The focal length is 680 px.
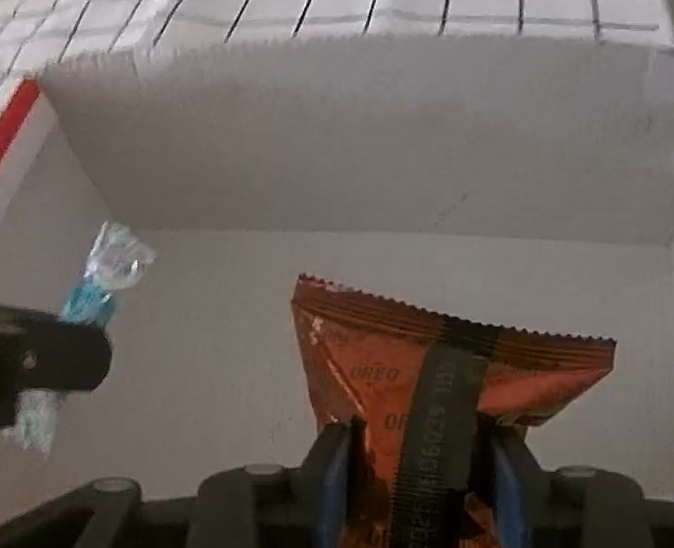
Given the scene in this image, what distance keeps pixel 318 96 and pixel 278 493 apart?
18.8cm

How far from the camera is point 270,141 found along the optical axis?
0.282 m

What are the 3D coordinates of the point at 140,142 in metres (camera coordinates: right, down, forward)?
(-0.087, -0.057, 0.294)

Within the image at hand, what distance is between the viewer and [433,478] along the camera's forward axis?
120 millimetres

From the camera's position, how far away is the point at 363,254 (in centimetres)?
31.2

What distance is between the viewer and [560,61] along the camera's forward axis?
220 millimetres

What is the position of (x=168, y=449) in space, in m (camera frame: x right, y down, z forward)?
(-0.072, 0.073, 0.279)

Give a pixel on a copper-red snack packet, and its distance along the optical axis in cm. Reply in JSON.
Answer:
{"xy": [446, 380], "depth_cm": 13.3}

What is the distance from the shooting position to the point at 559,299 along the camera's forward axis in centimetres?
28.0

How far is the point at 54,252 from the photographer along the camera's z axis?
29.5cm

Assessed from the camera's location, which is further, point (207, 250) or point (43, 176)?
point (207, 250)

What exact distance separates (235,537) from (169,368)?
232 mm

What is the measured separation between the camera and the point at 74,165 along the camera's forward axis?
1.003 ft

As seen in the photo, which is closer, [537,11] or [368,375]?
[368,375]

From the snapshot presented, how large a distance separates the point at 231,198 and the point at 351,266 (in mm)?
64

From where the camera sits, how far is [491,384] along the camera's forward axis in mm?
141

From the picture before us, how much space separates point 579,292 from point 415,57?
121 millimetres

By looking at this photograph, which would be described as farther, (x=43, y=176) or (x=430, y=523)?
(x=43, y=176)
